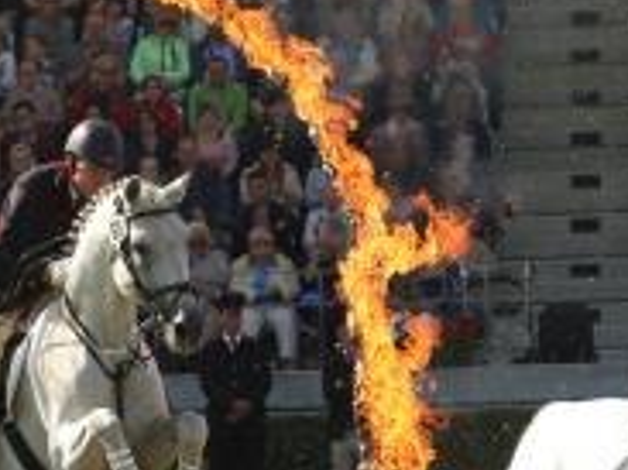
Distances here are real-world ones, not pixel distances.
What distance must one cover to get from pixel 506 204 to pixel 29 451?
43.2ft

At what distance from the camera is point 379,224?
19.6 m

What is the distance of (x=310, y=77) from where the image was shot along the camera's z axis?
19722mm

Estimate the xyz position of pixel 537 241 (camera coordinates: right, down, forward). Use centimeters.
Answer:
(180, 6, 3129)

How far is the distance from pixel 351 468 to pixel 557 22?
6.26m

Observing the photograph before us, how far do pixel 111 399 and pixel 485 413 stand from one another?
10.7 meters

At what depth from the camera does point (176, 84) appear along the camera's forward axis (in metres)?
30.3

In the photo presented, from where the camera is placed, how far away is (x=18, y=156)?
96.0 ft

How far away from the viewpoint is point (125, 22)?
30.8 meters

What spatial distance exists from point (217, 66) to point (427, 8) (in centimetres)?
224

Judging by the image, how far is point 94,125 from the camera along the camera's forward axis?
18247mm

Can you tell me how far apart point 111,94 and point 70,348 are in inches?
487

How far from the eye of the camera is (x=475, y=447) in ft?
91.6

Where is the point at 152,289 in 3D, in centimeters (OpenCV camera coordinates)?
(-71, 24, 1703)

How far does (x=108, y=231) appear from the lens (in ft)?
56.8

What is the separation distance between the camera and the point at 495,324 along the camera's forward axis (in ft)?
96.3

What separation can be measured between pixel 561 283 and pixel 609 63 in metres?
3.13

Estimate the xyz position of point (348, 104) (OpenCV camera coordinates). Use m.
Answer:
(0.25, -0.95, 28.10)
